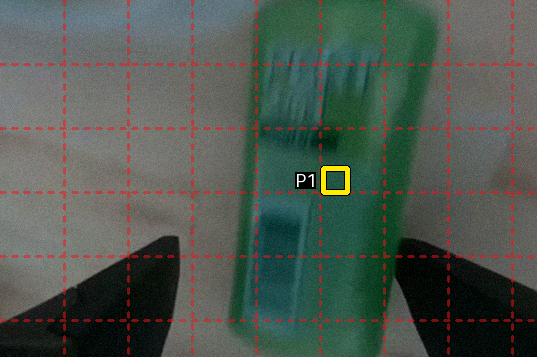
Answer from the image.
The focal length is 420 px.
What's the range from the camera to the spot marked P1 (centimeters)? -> The camera is 8.1 cm from the spot marked P1.
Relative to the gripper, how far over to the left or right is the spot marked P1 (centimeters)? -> It comes to 0.6 cm to the right.
